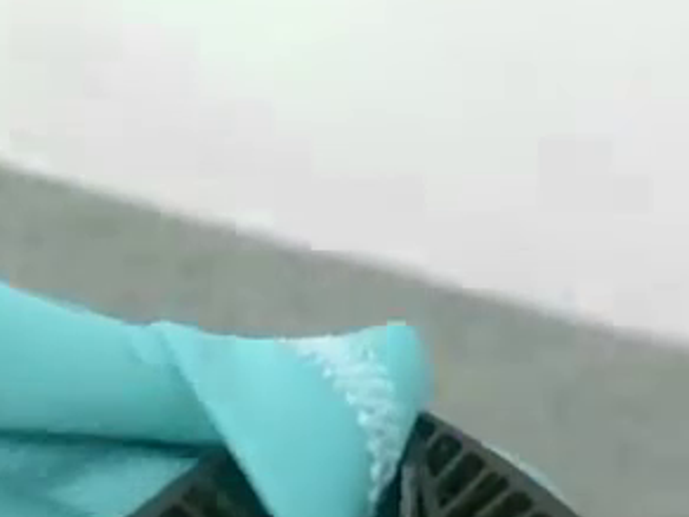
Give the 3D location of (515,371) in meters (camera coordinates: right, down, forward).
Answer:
(0.094, 0.063, 0.580)

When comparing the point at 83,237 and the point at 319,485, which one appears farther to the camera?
the point at 83,237

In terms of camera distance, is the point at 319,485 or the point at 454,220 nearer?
the point at 319,485

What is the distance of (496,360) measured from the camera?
58.3cm

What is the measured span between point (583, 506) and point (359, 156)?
22.3 cm

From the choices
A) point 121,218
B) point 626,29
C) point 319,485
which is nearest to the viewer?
point 319,485

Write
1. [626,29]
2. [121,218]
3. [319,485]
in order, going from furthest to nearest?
[121,218], [626,29], [319,485]

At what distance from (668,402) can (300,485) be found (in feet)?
1.69

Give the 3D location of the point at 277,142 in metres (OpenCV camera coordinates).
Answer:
(-0.037, -0.064, 0.592)

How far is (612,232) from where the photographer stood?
24.22 inches

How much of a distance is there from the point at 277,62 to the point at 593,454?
264mm

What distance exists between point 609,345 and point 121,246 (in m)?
0.28

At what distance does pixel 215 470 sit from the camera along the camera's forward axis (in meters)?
0.12

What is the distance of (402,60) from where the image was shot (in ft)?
1.80

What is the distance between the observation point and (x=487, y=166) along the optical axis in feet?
1.95

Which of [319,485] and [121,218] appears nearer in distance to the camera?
[319,485]

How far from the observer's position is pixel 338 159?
0.60 meters

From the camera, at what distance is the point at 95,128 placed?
59.4cm

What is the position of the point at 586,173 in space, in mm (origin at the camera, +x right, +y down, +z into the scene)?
(136, -48, 588)

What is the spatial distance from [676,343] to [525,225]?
4.76 inches

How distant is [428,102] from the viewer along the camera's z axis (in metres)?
0.56

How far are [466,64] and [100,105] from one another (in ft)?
0.65

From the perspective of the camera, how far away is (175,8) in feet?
1.77
